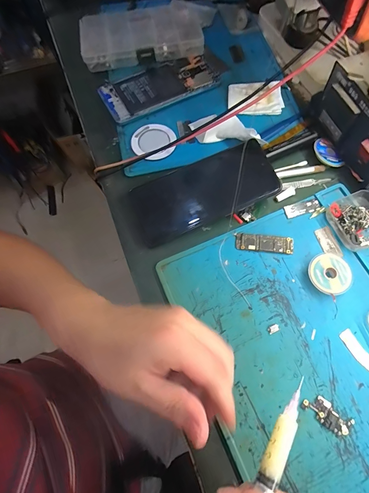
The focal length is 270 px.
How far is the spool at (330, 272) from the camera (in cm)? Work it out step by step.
Opposite edges: (308, 275), (352, 275)
True span ≈ 4.7 cm
Span in the image = 352 - 308 = 44 px
Distance = focal length · true span / span in the image = 270 · 4.7 / 44 = 28.8 cm
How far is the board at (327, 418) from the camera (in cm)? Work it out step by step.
Opposite edges: (303, 399), (349, 434)
True span ≈ 5.2 cm
Span in the image = √((349 - 303)² + (434 - 399)²) = 58 px
Distance = focal length · true span / span in the image = 270 · 5.2 / 58 = 24.2 cm
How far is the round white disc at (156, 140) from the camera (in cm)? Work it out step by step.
Opposite edges: (130, 139), (176, 139)
True span ≈ 6.0 cm
Span in the image = 176 - 130 = 46 px
Distance = focal length · true span / span in the image = 270 · 6.0 / 46 = 35.2 cm
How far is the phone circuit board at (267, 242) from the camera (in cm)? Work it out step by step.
Opposite edges: (235, 240), (293, 246)
True span ≈ 6.6 cm
Span in the image = √((293 - 235)² + (246 - 240)²) = 58 px
Distance = focal length · true span / span in the image = 270 · 6.6 / 58 = 30.7 cm
